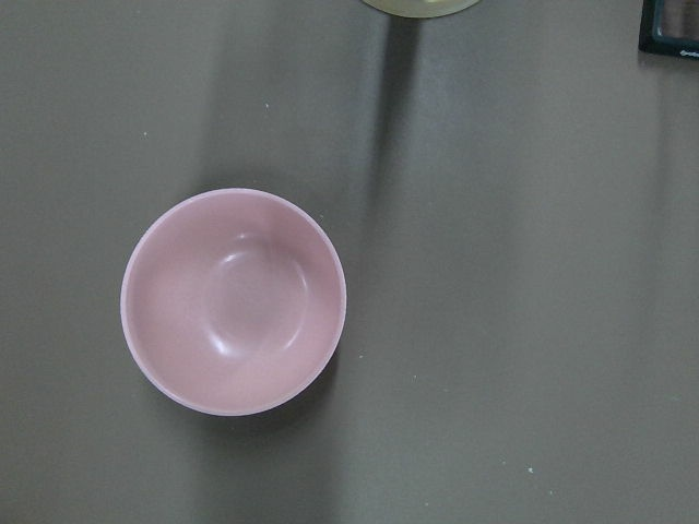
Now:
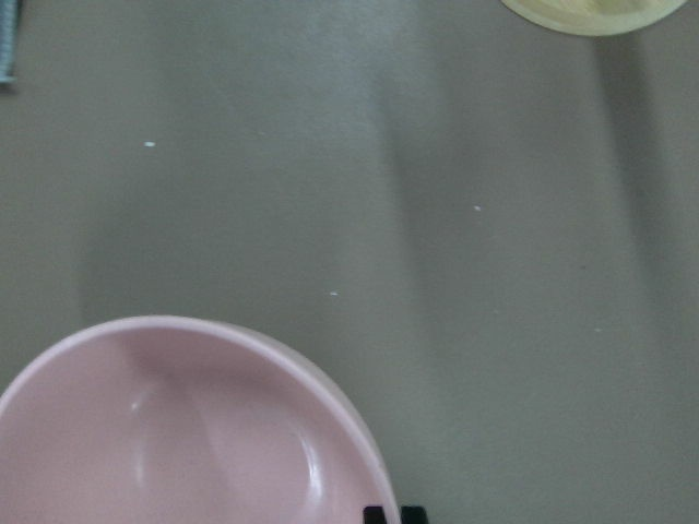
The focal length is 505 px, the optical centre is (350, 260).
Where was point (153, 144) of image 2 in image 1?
out of view
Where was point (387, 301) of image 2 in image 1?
[175, 149]
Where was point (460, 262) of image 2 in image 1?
[237, 138]
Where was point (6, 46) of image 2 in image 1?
out of view
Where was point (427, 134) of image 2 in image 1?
[246, 42]
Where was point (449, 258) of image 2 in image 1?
[231, 132]
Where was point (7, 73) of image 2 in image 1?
out of view
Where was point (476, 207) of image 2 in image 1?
[262, 103]
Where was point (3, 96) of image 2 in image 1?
out of view
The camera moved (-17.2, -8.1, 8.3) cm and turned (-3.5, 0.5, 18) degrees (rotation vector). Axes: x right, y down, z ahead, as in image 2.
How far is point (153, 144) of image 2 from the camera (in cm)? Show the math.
Match in image 1: out of view, so can't triangulate
Depth by eye ≈ 28.1 cm
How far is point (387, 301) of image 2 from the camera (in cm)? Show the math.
Match in image 1: (175, 149)
Lens distortion: small
Without the rotation = (175, 149) rotated by (3.5, -0.5, -18) degrees = (137, 178)
Parallax in x = 137 − 387 = -250 px
Pixels from centre = 137 − 350 = -213 px
Depth = (focal length × move right − pixels from centre × move ahead) / parallax = (505 × (-17.2) − (-213) × 8.3) / (-250) = (-8686 − (-1767.9)) / (-250) = -6918.1 / (-250) = 27.7 cm
